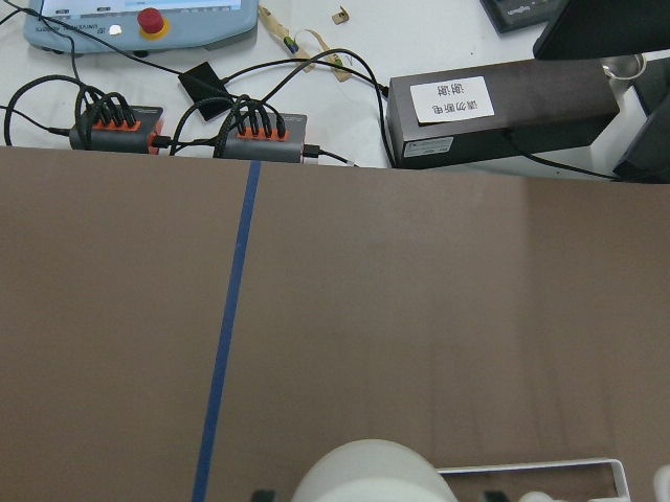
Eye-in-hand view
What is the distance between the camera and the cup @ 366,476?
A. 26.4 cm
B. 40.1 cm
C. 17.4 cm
C
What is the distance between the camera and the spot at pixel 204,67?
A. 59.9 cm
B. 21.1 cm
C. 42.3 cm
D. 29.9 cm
A
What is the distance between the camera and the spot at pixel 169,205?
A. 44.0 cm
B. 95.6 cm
A
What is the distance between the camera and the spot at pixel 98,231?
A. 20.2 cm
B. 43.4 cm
B
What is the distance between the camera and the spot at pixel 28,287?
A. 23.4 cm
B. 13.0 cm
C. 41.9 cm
C
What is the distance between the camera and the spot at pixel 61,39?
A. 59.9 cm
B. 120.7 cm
A
